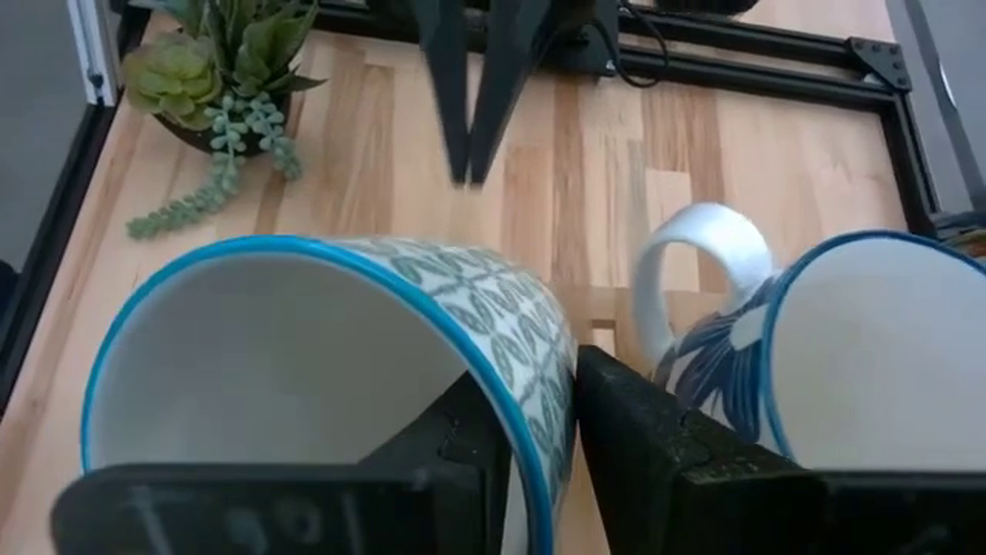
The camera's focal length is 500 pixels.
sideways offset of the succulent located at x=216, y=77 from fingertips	Left 206 mm.
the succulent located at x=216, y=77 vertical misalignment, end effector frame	Up 68 mm.
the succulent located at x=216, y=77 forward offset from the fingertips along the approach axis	272 mm.
